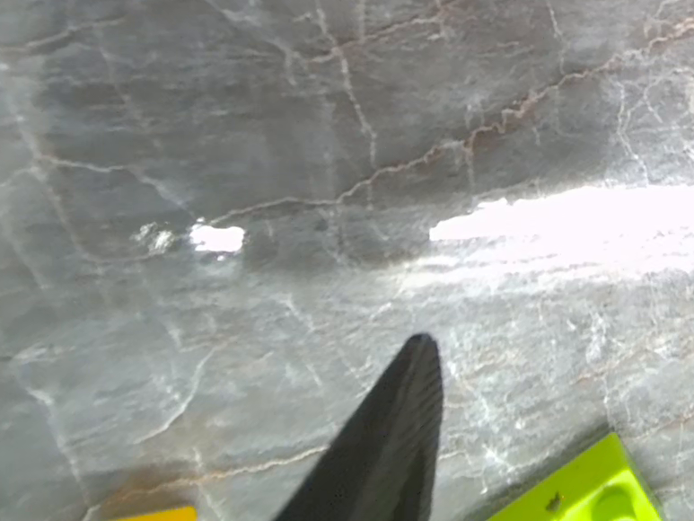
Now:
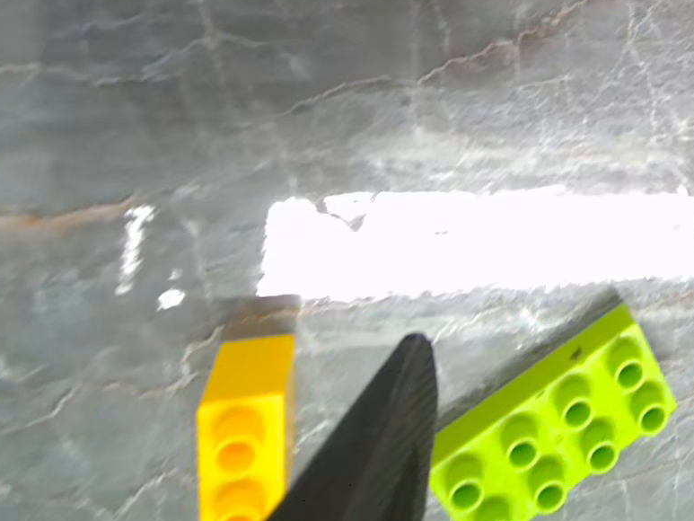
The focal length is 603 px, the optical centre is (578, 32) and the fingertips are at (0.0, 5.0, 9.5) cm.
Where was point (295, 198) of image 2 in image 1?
[181, 351]
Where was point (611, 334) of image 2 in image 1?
[598, 480]
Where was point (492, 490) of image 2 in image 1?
out of view
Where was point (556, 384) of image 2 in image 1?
out of view
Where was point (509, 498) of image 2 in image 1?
out of view
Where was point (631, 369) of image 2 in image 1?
out of view
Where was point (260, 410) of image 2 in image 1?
out of view
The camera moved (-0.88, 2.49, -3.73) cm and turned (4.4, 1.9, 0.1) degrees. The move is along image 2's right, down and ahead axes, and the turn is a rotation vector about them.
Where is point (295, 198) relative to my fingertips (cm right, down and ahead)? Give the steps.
Same point in image 1: (181, 351)
Lens distortion: small
Without the rotation = (181, 351) rotated by (-4.4, -1.9, -0.1) degrees = (133, 422)
Parallax in y = 422 - 198 = 224 px
Pixels from centre = 422 - 32 = 390 px
Depth = (focal length · move down - pixels from centre · move ahead) / parallax = (603 · 2.49 - 390 · (-3.73)) / 224 = (1501.47 - (-1454.7)) / 224 = 2956.17 / 224 = 13.2 cm
Right of the camera ≈ -6.2 cm
Down from the camera ≈ 3.4 cm
From the fingertips = (right, down, depth) - fingertips = (-6.2, 3.4, 13.2) - (0.0, 5.0, 9.5) = (-6.2, -1.6, 3.7) cm
Is that point where the fingertips would close? no
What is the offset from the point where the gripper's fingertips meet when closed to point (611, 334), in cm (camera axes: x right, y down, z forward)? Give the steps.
Same point in image 1: (598, 480)
Lens distortion: small
Without the rotation = (598, 480) rotated by (-4.4, -1.9, -0.1) degrees = (579, 556)
Parallax in y = 556 - 334 = 222 px
Pixels from centre = 556 - 32 = 524 px
Depth = (focal length · move down - pixels from centre · move ahead) / parallax = (603 · 2.49 - 524 · (-3.73)) / 222 = (1501.47 - (-1954.52)) / 222 = 3455.99 / 222 = 15.6 cm
Right of the camera ≈ 0.9 cm
Down from the camera ≈ 7.3 cm
From the fingertips = (right, down, depth) - fingertips = (0.9, 7.3, 15.6) - (0.0, 5.0, 9.5) = (0.9, 2.3, 6.1) cm
Is that point where the fingertips would close? no
